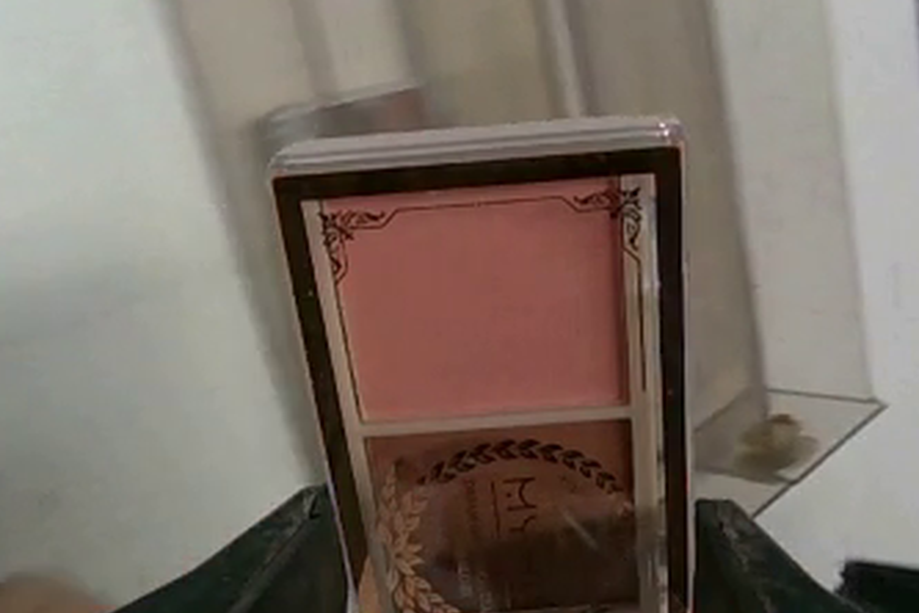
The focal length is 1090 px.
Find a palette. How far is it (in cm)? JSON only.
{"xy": [484, 274], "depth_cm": 12.7}
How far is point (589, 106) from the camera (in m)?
0.407
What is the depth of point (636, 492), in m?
0.144
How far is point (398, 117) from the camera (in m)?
0.342
